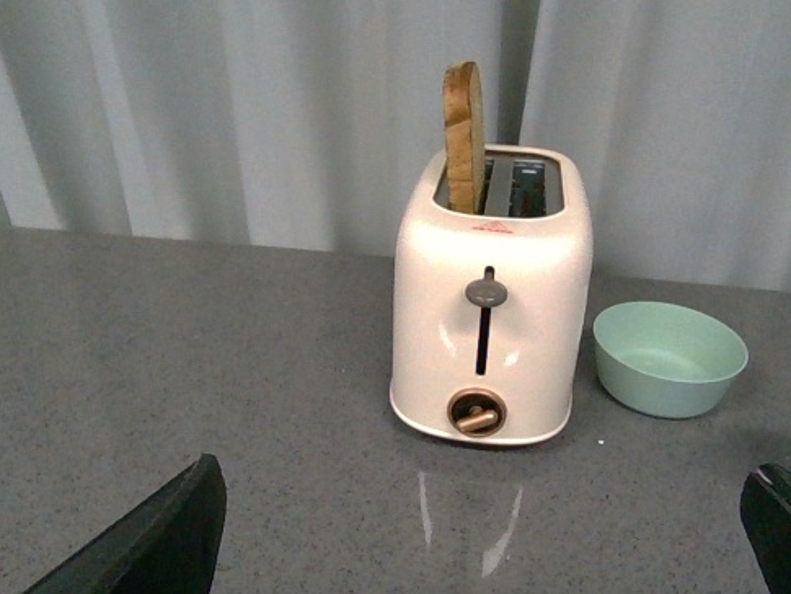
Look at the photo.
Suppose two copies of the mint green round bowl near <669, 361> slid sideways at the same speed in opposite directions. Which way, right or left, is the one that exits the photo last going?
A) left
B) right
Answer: A) left
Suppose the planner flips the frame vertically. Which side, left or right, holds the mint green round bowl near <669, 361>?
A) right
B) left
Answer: A) right
